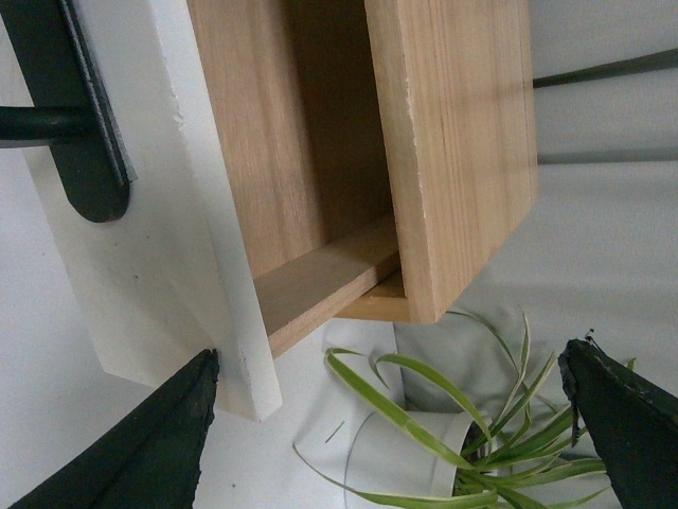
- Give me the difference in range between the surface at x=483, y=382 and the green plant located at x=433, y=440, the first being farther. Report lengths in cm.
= 11.8
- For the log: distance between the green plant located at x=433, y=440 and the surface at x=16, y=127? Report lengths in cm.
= 39.7
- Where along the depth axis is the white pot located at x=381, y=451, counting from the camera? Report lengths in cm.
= 46.7
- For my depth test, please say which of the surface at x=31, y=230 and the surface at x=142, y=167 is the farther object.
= surface at x=31, y=230
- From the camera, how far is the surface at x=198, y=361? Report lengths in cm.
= 9.0
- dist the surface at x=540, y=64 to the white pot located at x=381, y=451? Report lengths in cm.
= 41.7
